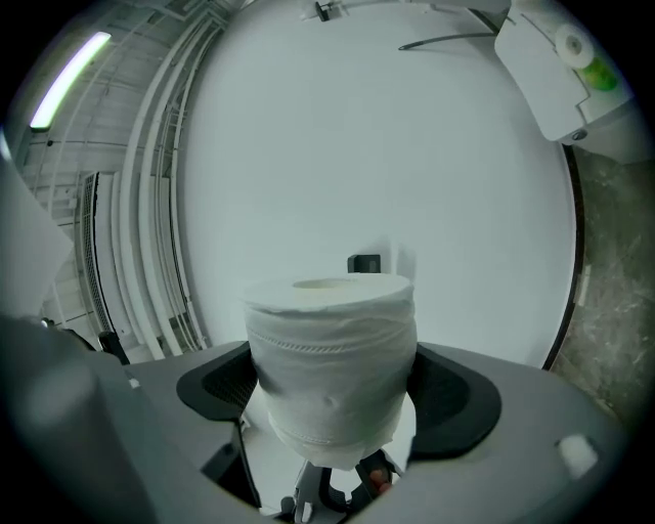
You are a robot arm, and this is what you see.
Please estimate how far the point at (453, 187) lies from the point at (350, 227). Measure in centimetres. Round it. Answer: About 36 centimetres
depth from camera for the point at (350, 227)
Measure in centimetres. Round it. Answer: About 51 centimetres
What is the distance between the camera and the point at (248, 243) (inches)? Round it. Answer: About 27 inches
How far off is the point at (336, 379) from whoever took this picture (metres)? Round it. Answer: About 0.06 metres
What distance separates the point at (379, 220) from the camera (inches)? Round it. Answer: About 19 inches
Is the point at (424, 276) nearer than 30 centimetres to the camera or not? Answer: Nope
